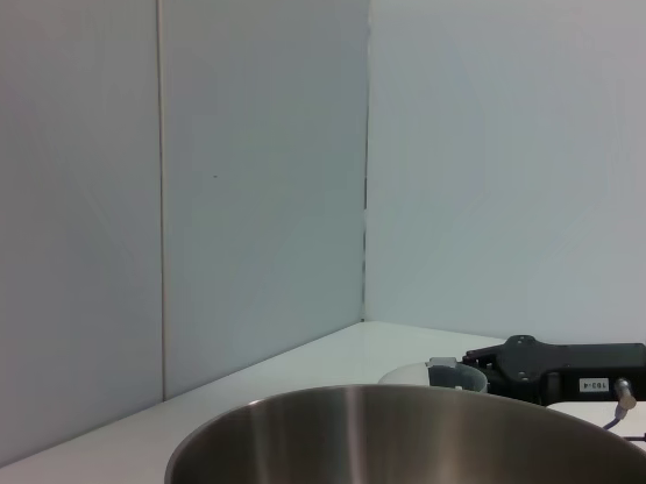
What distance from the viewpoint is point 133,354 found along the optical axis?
1.980ft

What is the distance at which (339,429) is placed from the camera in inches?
15.87

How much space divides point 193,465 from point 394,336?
0.57 metres

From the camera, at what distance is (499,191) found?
0.86 metres

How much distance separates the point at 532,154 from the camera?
839mm

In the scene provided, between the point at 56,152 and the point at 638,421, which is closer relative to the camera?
the point at 56,152

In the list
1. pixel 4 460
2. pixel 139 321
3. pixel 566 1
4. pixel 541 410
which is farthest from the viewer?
pixel 566 1

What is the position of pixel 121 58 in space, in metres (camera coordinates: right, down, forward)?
(-0.161, -0.147, 0.567)

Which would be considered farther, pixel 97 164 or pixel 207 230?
pixel 207 230

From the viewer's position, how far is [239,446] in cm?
36.5

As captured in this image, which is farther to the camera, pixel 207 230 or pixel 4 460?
pixel 207 230

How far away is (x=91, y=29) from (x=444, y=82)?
18.60 inches

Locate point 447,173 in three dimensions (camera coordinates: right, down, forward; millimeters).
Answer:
(155, -85, 892)

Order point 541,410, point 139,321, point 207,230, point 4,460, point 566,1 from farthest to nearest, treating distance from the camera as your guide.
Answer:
1. point 566,1
2. point 207,230
3. point 139,321
4. point 4,460
5. point 541,410

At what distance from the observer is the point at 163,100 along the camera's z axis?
61.1cm

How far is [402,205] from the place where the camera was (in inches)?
36.43

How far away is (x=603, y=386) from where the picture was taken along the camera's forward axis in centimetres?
48.2

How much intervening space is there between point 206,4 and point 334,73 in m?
0.23

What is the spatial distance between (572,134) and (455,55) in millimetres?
168

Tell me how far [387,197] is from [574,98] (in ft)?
0.83

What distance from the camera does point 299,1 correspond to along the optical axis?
2.551 ft

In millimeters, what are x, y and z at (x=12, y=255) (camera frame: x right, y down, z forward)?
(-220, 9, 497)

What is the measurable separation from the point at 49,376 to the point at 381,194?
522 mm
